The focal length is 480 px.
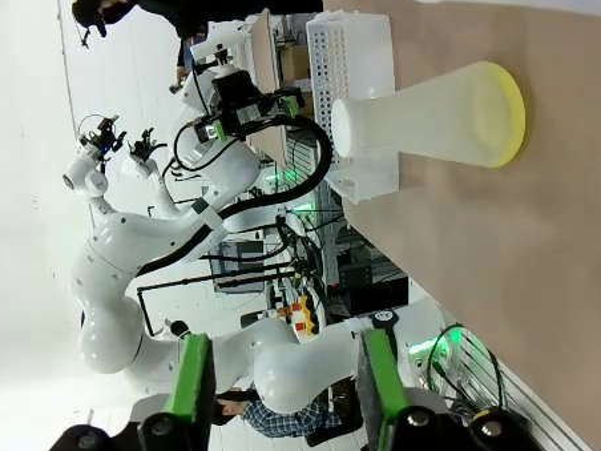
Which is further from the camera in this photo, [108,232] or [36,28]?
[36,28]

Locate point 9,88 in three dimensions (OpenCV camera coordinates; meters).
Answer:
(-2.671, -1.290, 3.781)

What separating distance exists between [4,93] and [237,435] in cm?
364.2

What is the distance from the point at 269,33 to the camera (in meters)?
1.662

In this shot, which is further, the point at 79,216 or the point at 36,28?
the point at 79,216

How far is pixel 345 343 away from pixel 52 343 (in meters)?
4.835

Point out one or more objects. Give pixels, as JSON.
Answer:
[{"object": "flask", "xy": [411, 125]}]

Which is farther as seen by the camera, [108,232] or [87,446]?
[108,232]

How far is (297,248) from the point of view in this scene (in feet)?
8.052

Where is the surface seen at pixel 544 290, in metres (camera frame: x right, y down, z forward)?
(0.234, 0.061, 0.420)

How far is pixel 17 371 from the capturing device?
4.206 m

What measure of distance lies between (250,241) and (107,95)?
2273 millimetres

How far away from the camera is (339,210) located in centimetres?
195.3

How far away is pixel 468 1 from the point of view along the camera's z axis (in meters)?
0.451

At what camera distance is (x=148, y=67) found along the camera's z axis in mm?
4015

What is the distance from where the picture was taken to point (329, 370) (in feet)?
2.864

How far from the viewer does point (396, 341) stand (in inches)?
35.19

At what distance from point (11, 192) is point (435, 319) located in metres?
4.485
